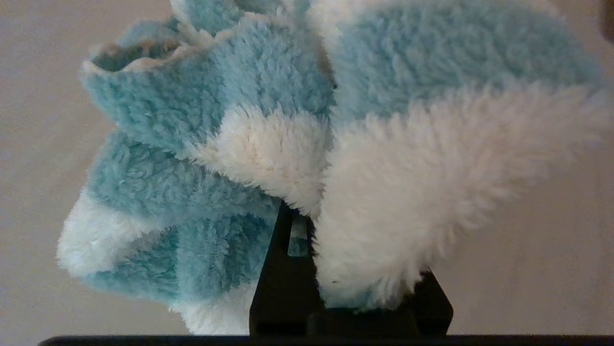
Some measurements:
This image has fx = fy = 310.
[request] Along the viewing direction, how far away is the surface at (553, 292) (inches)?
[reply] 6.7 inches
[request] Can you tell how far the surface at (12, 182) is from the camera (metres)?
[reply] 0.168 metres
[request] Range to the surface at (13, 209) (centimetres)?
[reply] 16.3 centimetres
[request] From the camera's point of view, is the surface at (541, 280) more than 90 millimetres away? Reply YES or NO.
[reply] YES
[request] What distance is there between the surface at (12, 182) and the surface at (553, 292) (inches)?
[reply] 12.0 inches
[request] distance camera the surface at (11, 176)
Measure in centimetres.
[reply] 16.9 centimetres
